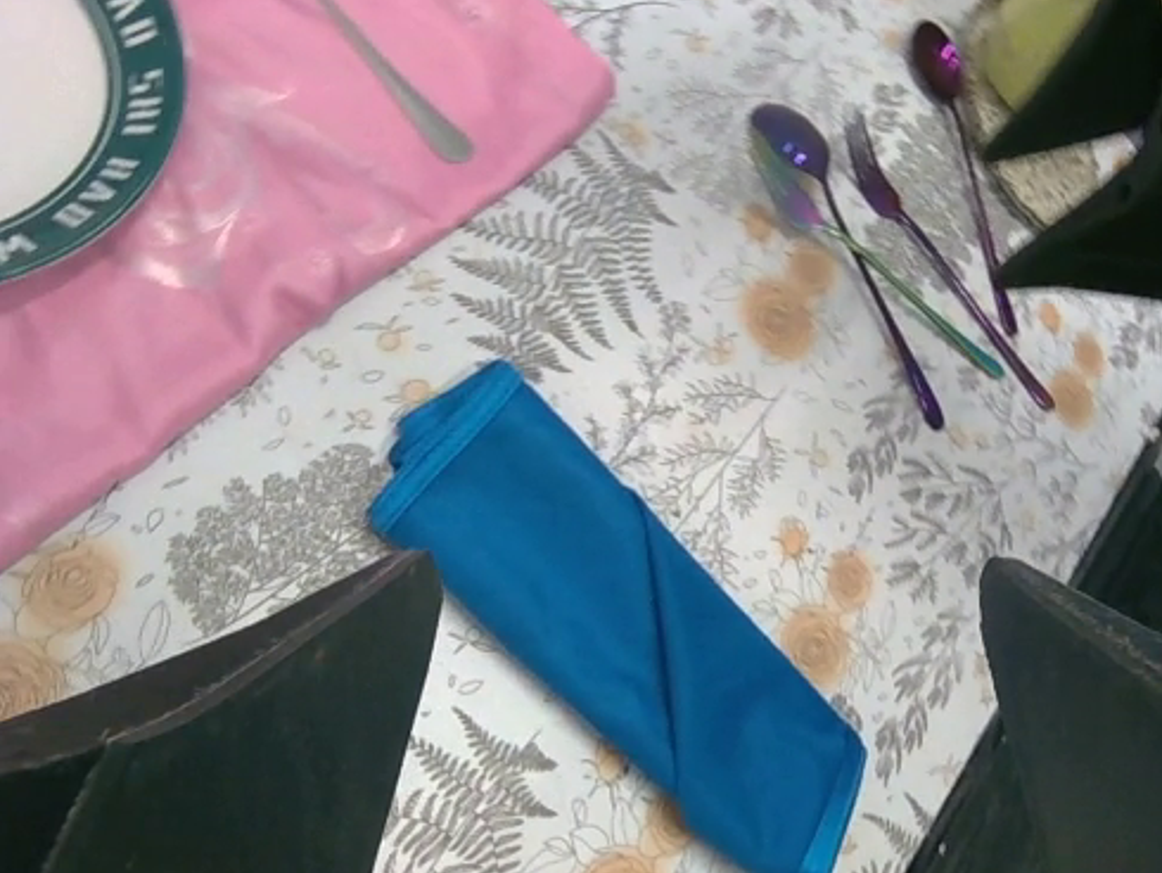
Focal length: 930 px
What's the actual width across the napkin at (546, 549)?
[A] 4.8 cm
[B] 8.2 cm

B

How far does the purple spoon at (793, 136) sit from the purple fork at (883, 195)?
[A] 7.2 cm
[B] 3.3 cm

A

